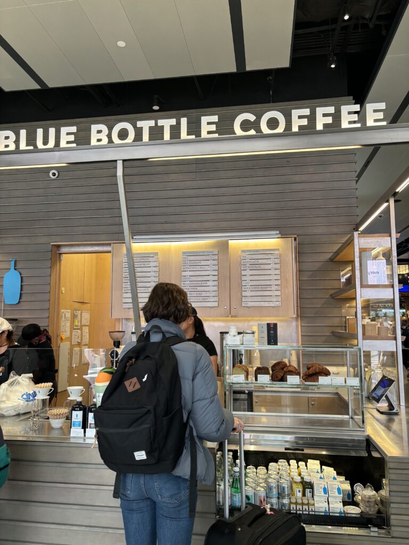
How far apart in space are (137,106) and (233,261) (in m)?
2.69

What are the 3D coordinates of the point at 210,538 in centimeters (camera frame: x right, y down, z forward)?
(2, 101, 157)

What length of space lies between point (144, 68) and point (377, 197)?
274 inches

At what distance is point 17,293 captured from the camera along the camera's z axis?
5.72 meters

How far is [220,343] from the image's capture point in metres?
5.02

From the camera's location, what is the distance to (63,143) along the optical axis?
2336 millimetres

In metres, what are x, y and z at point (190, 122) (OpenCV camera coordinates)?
(-0.10, -1.08, 2.96)

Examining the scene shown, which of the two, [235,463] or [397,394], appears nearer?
[235,463]

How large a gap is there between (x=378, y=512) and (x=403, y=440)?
0.38 metres

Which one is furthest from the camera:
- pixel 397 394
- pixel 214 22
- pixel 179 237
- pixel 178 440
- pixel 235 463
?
pixel 179 237

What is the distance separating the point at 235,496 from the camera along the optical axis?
209 cm

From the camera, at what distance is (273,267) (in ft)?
16.6

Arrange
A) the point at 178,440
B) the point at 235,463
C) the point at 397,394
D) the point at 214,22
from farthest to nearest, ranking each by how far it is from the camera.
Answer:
the point at 214,22 > the point at 397,394 > the point at 235,463 > the point at 178,440

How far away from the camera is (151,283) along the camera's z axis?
532 centimetres

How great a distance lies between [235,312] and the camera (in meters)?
5.04

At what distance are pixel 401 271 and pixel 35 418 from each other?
20065 millimetres

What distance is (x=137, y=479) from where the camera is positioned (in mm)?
1507

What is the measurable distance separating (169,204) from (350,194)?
2.35 m

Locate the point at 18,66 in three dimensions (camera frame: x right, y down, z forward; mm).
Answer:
(-2188, -2420, 4852)

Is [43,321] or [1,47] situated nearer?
[1,47]

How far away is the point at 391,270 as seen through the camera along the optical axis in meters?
3.61

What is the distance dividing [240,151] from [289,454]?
1.59 meters
